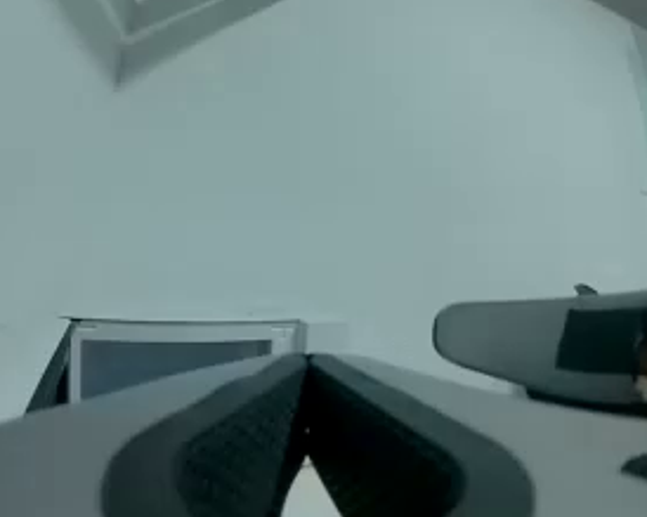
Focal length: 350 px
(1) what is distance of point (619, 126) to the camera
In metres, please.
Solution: Roughly 1.41 m from the viewpoint.
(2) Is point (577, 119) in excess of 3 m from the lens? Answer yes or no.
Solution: no
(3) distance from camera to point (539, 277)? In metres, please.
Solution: Estimated at 1.21 m.
